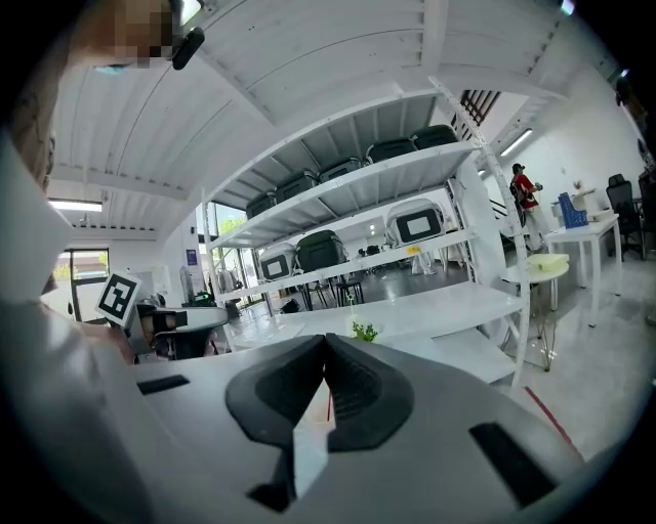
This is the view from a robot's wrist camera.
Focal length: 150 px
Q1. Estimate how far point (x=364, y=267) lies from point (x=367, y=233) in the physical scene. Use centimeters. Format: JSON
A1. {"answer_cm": 491.5}

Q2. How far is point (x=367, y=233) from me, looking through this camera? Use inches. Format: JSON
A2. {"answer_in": 211.6}

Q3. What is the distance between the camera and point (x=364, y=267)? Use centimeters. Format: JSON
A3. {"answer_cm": 70.9}

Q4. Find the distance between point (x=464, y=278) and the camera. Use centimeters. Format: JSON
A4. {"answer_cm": 212.3}

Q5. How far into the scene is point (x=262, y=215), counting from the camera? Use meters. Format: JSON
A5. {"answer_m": 0.884}

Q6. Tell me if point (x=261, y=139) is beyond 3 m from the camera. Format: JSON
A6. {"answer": false}

